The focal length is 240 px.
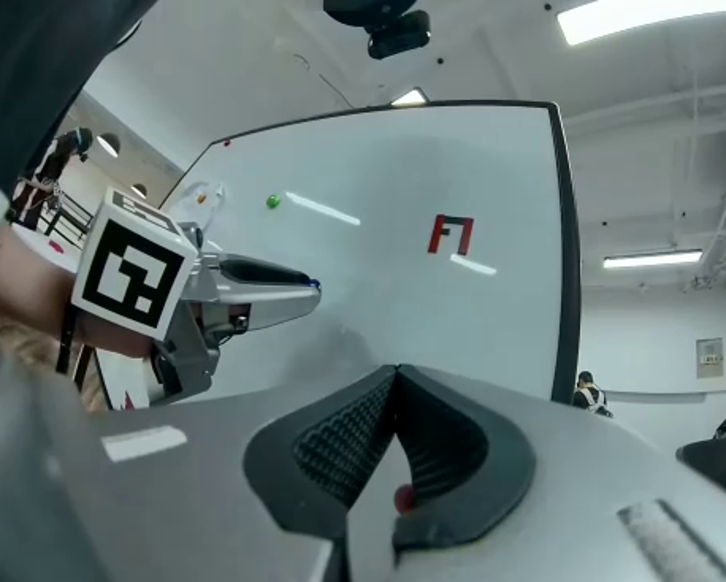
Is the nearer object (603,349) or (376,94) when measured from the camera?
(376,94)

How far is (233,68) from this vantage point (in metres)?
1.844

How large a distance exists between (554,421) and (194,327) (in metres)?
0.201

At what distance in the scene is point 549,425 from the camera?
1.95 inches

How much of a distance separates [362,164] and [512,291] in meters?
0.320

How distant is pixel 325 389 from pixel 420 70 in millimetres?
2719

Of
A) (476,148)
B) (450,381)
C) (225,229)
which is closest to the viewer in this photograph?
(450,381)

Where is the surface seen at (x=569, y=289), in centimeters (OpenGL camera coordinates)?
(20.8, -0.7, -19.1)

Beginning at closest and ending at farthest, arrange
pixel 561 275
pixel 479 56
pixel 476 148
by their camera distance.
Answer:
pixel 561 275 < pixel 476 148 < pixel 479 56

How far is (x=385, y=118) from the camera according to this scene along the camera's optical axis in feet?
1.369

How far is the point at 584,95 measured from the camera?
1050 millimetres

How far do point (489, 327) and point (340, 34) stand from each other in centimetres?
292.4

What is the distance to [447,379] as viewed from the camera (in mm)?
90

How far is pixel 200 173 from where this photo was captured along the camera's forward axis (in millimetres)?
708

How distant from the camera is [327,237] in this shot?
34.6cm

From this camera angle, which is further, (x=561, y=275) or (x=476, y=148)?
(x=476, y=148)

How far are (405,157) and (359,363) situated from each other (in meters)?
0.318

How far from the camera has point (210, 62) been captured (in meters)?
1.664

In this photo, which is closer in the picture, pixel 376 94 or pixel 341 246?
pixel 341 246

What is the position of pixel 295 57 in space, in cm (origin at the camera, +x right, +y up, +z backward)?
(-90.8, 264.0, -198.6)

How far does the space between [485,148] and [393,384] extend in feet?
1.191

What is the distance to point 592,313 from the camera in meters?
2.585

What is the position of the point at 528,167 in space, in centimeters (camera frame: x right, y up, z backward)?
(22.9, 16.7, -25.3)
